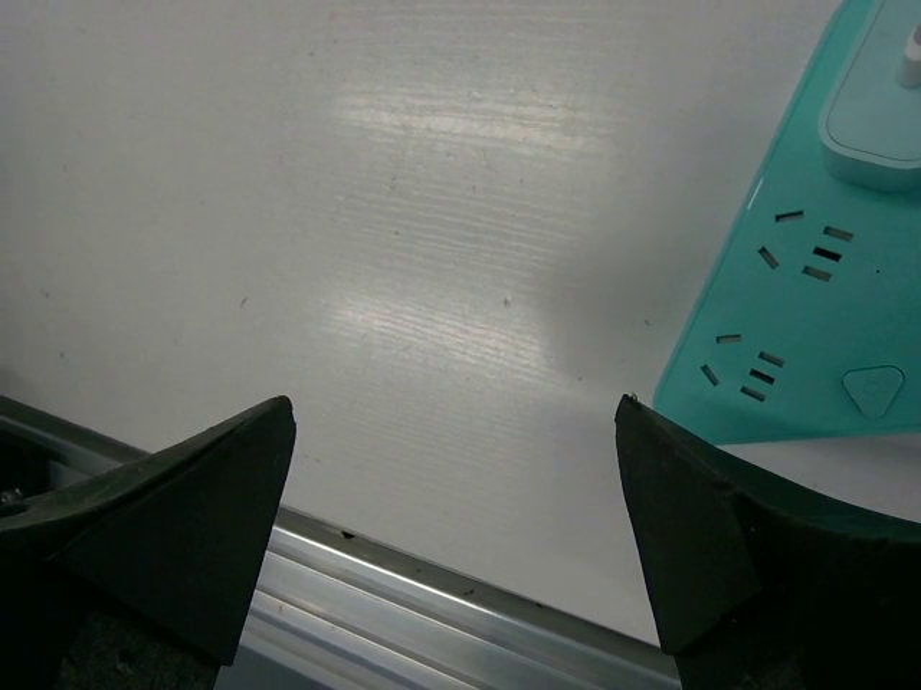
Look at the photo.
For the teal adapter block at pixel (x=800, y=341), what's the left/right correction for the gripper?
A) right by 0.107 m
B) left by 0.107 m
A
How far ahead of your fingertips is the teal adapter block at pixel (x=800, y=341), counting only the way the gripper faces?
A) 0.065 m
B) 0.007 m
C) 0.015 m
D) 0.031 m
D
